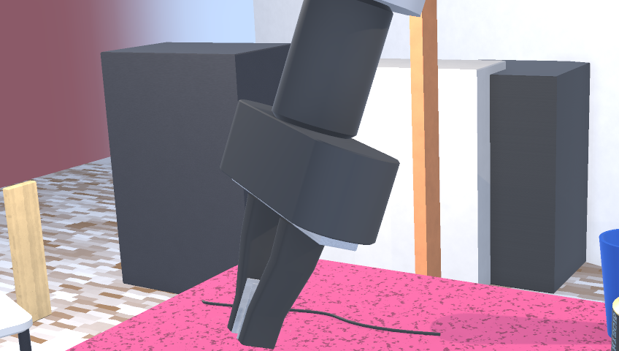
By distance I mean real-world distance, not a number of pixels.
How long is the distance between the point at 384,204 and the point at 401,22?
13.637 feet

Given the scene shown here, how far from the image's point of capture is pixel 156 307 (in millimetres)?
995

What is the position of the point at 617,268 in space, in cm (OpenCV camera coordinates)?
(27.6, 8.3, 83.2)

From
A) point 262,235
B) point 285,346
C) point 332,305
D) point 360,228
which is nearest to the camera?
point 360,228

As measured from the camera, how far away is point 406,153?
3.60m

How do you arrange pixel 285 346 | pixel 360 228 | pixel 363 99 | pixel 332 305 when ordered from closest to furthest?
pixel 360 228 → pixel 363 99 → pixel 285 346 → pixel 332 305

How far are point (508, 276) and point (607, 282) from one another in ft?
9.28

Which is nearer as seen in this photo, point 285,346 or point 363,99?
point 363,99

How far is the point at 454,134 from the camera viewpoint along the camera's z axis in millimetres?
3471

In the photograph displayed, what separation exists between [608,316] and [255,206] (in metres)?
0.45

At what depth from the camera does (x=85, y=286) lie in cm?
387.5

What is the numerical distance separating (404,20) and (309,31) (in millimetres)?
4105

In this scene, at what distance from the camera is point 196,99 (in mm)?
3453

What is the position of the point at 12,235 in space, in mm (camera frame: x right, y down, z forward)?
(-1083, 220, 3389)

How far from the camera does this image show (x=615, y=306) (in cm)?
65.4

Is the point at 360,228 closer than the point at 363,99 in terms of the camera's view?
Yes

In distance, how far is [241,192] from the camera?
3.43 m

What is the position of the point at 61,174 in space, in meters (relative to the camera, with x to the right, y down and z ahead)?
(-1.605, -0.007, 6.016)

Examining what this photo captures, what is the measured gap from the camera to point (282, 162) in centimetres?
50.4

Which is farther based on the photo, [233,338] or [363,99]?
[233,338]

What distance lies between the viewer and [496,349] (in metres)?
0.85

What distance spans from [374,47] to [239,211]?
2970 millimetres

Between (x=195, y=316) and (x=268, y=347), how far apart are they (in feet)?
1.42
